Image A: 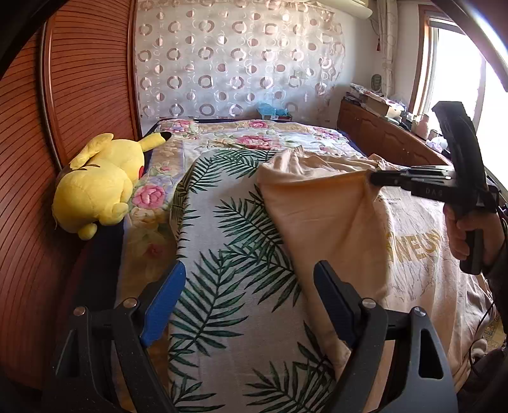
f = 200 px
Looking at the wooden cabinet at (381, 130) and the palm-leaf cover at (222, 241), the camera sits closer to the palm-leaf cover.
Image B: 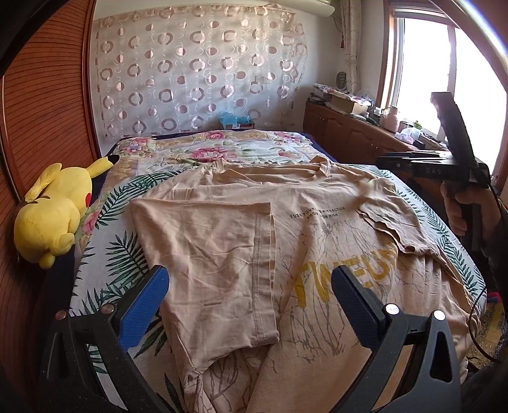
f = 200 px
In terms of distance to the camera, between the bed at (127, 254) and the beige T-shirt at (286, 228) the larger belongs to the beige T-shirt.
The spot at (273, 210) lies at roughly 26.0 cm from the camera.
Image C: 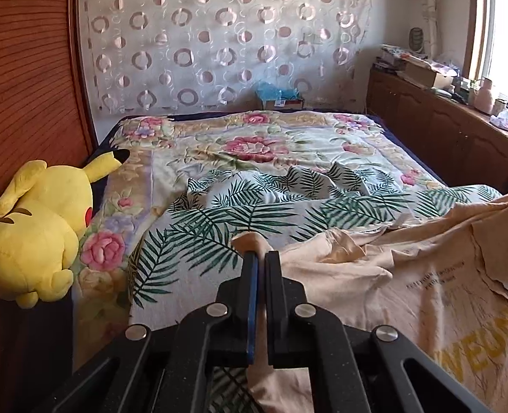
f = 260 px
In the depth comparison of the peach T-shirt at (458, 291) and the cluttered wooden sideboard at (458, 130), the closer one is the peach T-shirt.
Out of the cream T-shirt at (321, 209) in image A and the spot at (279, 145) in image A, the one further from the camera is the spot at (279, 145) in image A.
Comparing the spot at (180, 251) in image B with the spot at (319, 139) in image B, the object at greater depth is the spot at (319, 139) in image B.
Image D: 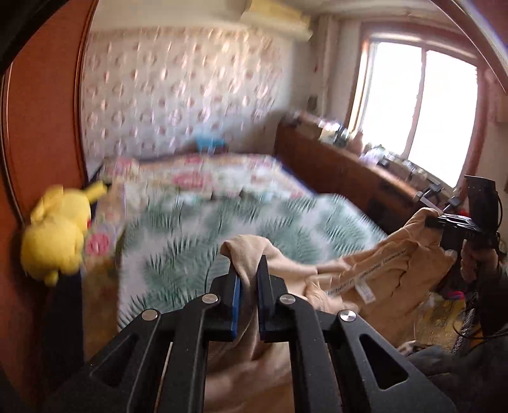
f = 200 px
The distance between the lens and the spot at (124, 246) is 32.6 cm.
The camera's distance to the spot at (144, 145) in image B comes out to 106.1 cm.
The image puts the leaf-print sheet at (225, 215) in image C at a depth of 32.0 cm.
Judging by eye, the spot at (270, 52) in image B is 147.0 cm from the camera.
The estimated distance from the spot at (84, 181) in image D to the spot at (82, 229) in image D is 67.5 cm.
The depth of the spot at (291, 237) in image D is 43.5 cm.
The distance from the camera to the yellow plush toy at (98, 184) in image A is 36.5 cm.
